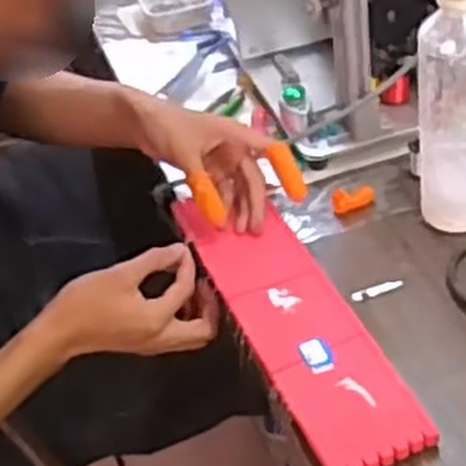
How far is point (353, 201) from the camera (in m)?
0.786
